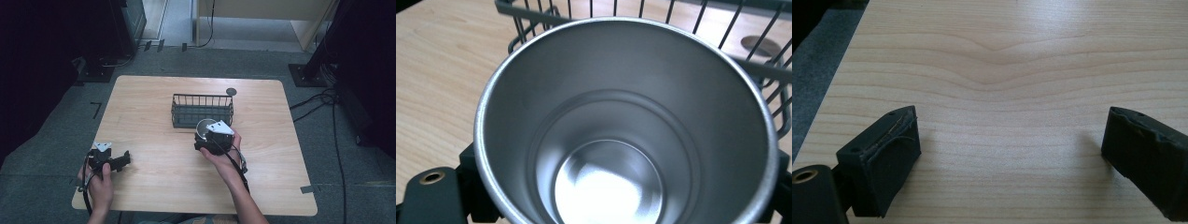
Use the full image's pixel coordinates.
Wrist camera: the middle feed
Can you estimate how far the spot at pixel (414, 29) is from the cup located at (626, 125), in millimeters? 402 millimeters
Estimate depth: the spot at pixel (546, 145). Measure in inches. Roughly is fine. 4 inches
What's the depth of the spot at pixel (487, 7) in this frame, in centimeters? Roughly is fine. 38 centimeters
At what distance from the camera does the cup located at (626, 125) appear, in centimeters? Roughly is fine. 10 centimeters
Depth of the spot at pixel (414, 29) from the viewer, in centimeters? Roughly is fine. 34 centimeters
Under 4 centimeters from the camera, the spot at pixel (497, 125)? no
